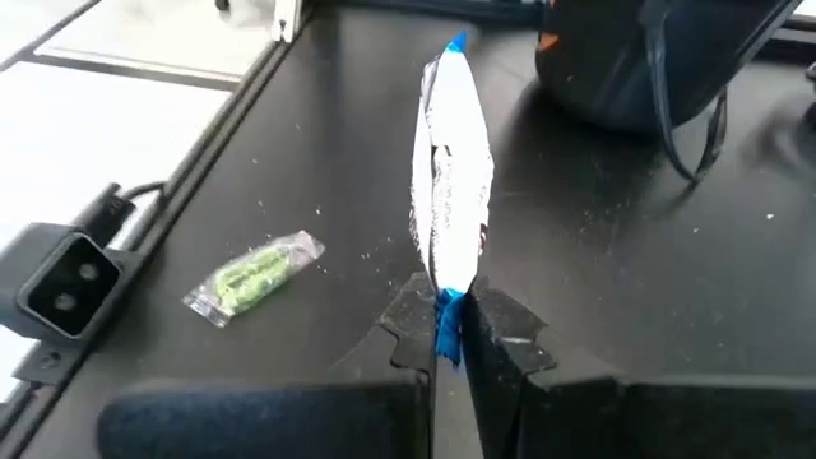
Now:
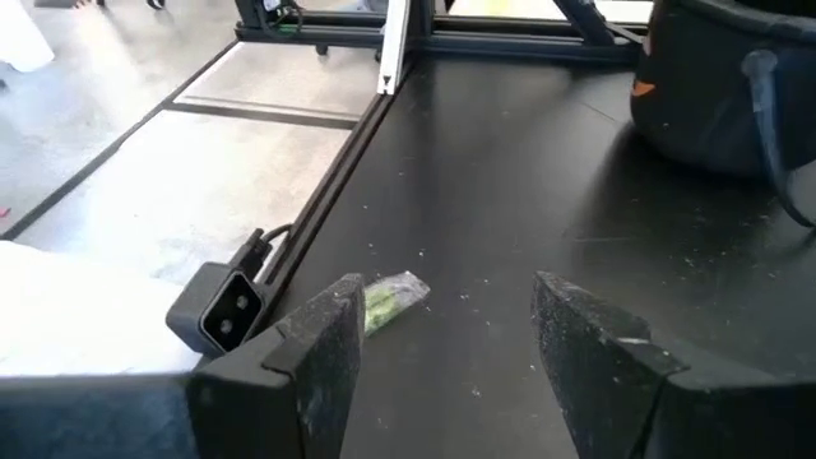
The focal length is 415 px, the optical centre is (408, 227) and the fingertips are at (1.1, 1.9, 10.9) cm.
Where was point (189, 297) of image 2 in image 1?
[2, 267]
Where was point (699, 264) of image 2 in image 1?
[597, 216]
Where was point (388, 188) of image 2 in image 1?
[282, 140]
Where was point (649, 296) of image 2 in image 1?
[552, 249]
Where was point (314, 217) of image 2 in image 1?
[193, 174]
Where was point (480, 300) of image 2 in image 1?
[382, 258]
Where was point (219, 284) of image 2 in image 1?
[50, 250]
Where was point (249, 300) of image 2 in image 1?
[100, 269]
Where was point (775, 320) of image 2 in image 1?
[661, 267]
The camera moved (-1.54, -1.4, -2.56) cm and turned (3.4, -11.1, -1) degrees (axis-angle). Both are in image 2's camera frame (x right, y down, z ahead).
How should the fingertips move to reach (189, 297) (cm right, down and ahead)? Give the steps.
In image 1: (2, 267)
Lens distortion: small
With the camera's turn undone = (2, 267) rotated by (-3.4, 11.1, 1) degrees = (133, 279)
Parallax in x = 133 - 189 = -56 px
Pixels from centre = 133 - 408 = -275 px
Depth = (focal length * move right - pixels from centre * move ahead) / parallax = (415 * (-1.54) - (-275) * (-2.56)) / (-56) = (-639.1 - 704) / (-56) = -1343.1 / (-56) = 24.0 cm
Right of the camera = (x - centre x) * depth / focal length = (189 - 408) * 24.0 / 415 = -12.7 cm
Down from the camera = (y - centre y) * depth / focal length = (297 - 227) * 24.0 / 415 = 4.0 cm
Offset = (right, down, depth) - fingertips = (-12.7, 4.0, 24.0) - (1.1, 1.9, 10.9) = (-13.8, 2.1, 13.1) cm
Would the fingertips close on that exact spot? no
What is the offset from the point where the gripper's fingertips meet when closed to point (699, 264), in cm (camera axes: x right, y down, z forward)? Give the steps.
In image 1: (597, 216)
Lens distortion: small
With the camera's turn undone = (597, 216) rotated by (-3.4, 11.1, 1) degrees = (705, 245)
Parallax in y = 245 - 264 = -19 px
Pixels from centre = 245 - 227 = 18 px
Depth = (focal length * move down - pixels from centre * move ahead) / parallax = (415 * (-1.4) - 18 * (-2.56)) / (-19) = (-581 - (-46.08)) / (-19) = -534.92 / (-19) = 28.2 cm
Right of the camera ≈ 20.0 cm
Down from the camera ≈ 2.5 cm
Offset = (right, down, depth) - fingertips = (20.0, 2.5, 28.2) - (1.1, 1.9, 10.9) = (18.9, 0.6, 17.3) cm
Would the fingertips close on that exact spot? no
